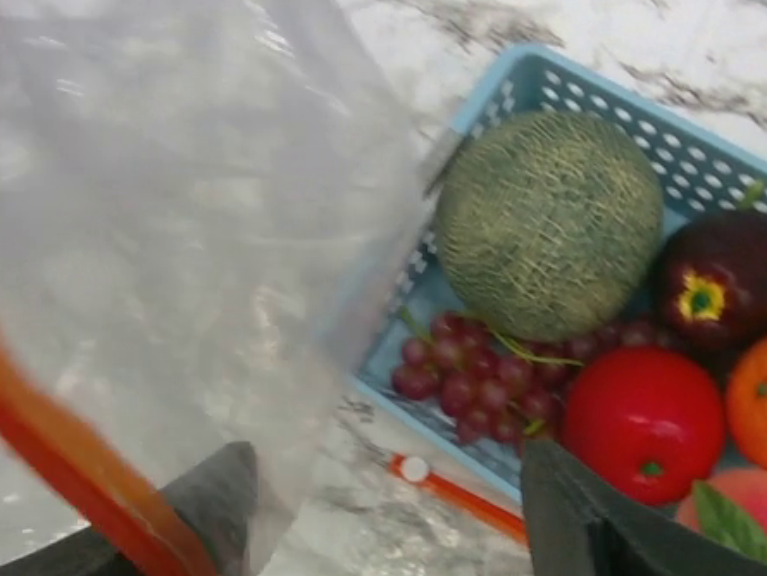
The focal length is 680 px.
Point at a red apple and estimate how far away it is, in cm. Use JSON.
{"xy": [643, 423], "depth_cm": 31.8}
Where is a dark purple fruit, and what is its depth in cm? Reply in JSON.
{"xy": [726, 278], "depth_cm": 30.8}
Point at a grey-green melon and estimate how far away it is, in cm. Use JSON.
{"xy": [550, 221], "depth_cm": 31.0}
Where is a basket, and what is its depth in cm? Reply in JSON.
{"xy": [554, 75], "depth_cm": 37.1}
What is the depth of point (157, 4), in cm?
50.0
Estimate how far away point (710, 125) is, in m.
0.43
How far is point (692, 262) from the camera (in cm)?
31.8
